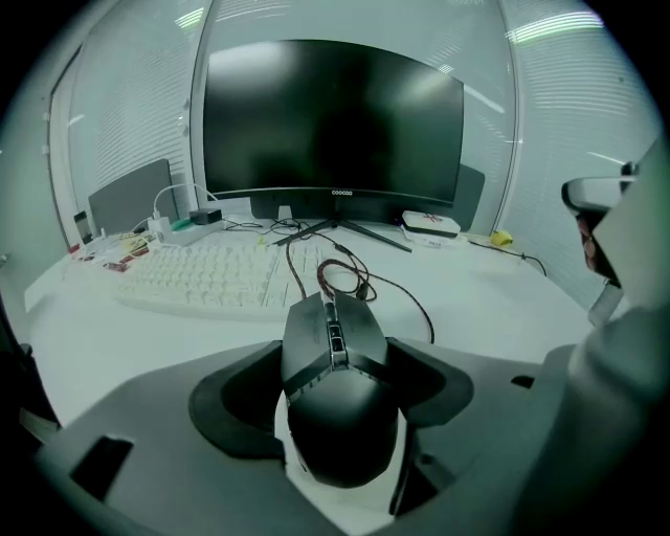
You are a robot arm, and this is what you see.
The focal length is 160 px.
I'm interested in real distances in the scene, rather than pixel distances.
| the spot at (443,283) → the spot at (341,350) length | 26.2cm |
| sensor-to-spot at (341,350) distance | 8.2cm |
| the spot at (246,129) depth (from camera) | 23.1cm |
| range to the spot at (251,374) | 6.0cm |
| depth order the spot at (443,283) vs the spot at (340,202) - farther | the spot at (340,202) |
